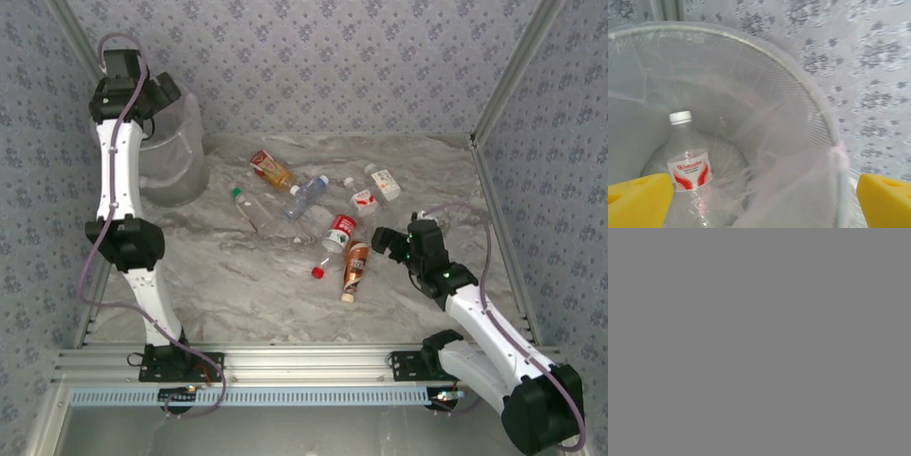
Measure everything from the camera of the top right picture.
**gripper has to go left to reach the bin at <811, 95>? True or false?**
False.

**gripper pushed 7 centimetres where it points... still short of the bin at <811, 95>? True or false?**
True.

